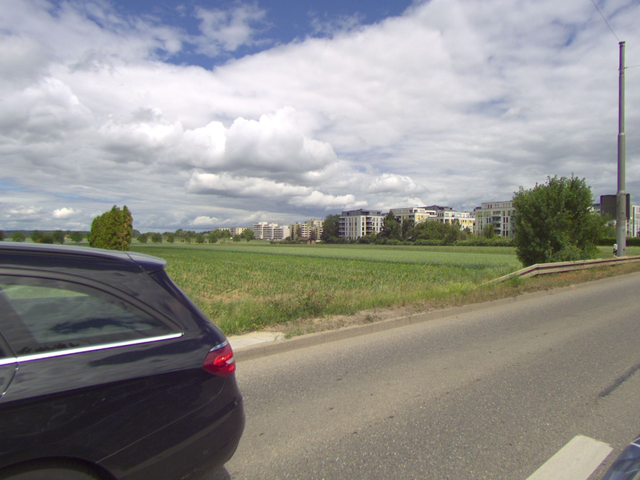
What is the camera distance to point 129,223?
21671 mm

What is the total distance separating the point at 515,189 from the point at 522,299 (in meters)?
7.71

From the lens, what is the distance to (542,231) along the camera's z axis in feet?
48.9

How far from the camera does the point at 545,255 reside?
1481 centimetres

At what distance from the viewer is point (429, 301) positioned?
8160 millimetres

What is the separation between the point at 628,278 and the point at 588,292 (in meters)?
5.06

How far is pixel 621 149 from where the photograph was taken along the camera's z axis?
67.4 feet

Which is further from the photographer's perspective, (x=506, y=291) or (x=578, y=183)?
(x=578, y=183)

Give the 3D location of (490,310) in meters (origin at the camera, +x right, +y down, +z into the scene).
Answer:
(3.42, 1.36, 8.42)

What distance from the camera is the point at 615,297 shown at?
10473 mm

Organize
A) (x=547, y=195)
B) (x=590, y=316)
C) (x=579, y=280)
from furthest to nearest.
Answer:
(x=547, y=195) > (x=579, y=280) > (x=590, y=316)

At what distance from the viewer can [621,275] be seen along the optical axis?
15309 mm

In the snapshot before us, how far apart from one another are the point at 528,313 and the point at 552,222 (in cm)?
766

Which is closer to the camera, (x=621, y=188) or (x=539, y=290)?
(x=539, y=290)

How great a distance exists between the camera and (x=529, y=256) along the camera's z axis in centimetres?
1546

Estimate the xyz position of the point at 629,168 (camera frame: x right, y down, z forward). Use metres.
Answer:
(14.95, -3.33, 20.43)

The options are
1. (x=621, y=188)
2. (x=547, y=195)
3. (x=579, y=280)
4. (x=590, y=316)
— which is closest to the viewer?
(x=590, y=316)

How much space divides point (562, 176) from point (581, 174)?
1.08 metres

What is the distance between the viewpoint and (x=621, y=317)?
7.96m

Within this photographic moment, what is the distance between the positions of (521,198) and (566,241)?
2177 mm

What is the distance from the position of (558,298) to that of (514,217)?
674cm

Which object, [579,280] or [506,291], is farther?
[579,280]

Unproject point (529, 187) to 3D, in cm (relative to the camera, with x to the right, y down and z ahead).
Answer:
(812, -197, 1632)
